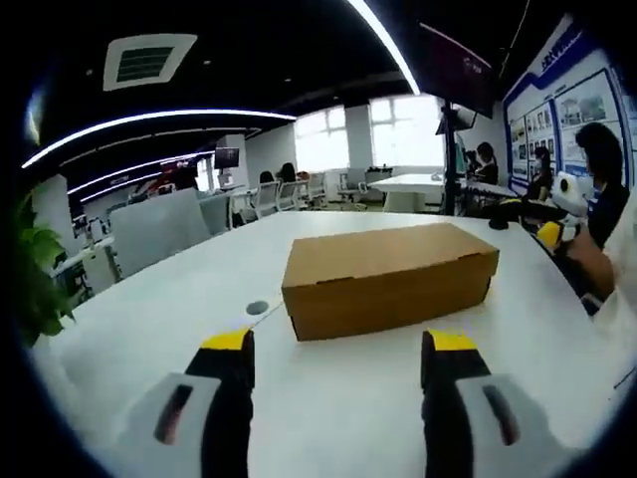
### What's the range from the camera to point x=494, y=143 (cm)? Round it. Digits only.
317

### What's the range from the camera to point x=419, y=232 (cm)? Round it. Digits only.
33

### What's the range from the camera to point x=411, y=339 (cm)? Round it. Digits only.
24

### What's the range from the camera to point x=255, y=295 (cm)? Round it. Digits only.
37

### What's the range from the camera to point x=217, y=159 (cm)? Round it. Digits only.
285

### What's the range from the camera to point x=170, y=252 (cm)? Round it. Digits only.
68

